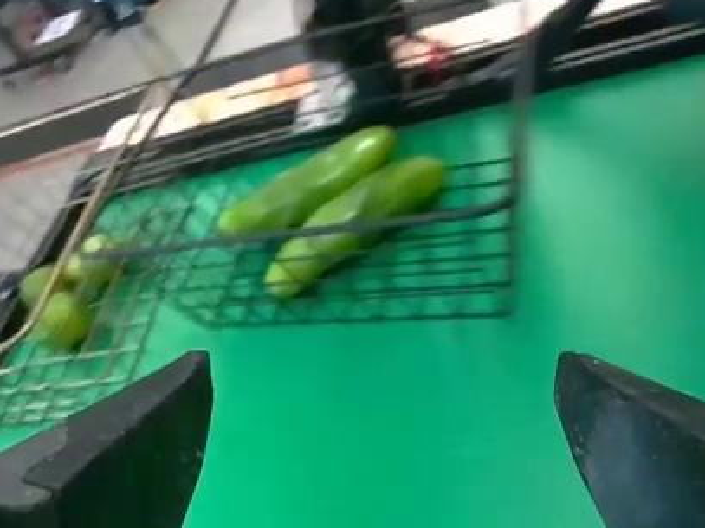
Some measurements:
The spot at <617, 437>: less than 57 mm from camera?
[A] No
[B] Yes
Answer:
A
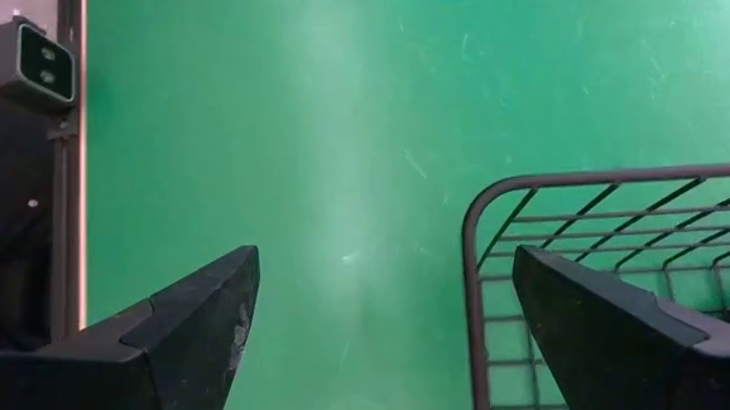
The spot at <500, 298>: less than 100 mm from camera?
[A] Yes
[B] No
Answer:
B
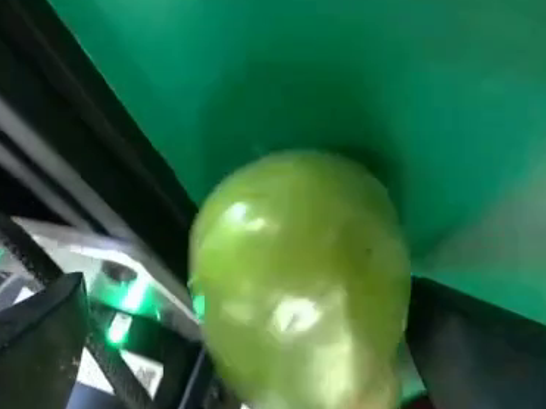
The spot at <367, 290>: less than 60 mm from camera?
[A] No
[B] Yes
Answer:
A
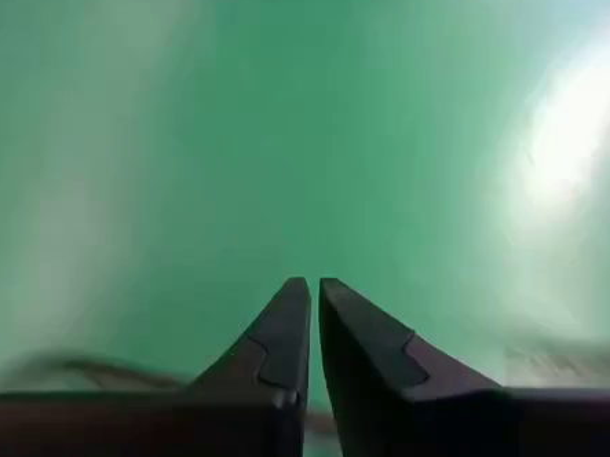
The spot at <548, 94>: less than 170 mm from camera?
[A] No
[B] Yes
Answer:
A
